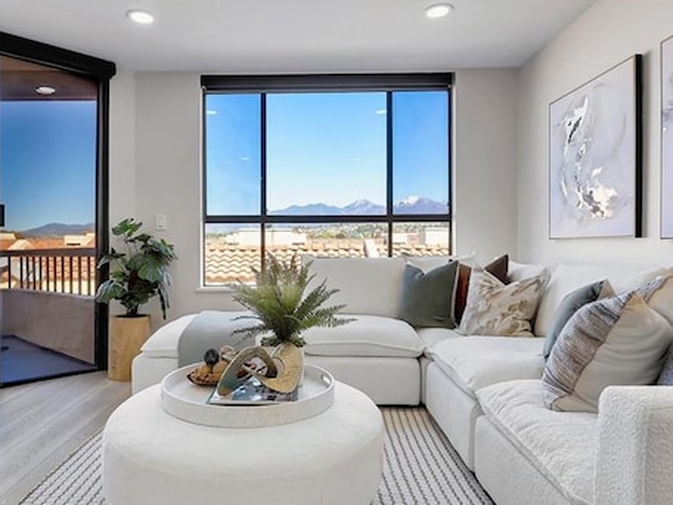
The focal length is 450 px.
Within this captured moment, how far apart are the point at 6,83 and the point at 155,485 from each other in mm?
3289

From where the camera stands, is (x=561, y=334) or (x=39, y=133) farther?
(x=39, y=133)

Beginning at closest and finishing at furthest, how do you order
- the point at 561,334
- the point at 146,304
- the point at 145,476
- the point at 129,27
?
the point at 145,476
the point at 561,334
the point at 129,27
the point at 146,304

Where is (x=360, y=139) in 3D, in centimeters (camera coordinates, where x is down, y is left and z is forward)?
(-103, -21, 416)

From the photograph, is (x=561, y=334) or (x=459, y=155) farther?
(x=459, y=155)

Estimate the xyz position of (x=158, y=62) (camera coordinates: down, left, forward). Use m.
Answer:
(-1.58, 1.49, 3.67)

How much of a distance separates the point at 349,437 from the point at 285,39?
9.23 ft

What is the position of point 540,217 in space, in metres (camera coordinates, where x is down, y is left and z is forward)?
(-0.27, -1.57, 3.64)

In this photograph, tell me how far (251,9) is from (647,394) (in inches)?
110

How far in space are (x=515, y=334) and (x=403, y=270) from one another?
39.0 inches

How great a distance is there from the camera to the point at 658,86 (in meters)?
2.38

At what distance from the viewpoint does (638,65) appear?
250 cm

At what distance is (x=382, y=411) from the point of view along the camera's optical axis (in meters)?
2.80

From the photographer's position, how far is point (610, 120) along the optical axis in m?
2.72

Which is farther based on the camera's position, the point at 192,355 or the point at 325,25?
the point at 325,25

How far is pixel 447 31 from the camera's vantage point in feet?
10.5

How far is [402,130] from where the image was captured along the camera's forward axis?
4.15 metres

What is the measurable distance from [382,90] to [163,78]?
1.95 metres

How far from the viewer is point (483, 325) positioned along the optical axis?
106 inches

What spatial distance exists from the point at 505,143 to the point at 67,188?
12.1ft

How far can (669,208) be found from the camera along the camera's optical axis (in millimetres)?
2307

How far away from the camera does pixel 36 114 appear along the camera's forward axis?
331cm

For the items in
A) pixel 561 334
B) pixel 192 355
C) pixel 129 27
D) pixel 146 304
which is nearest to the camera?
pixel 561 334
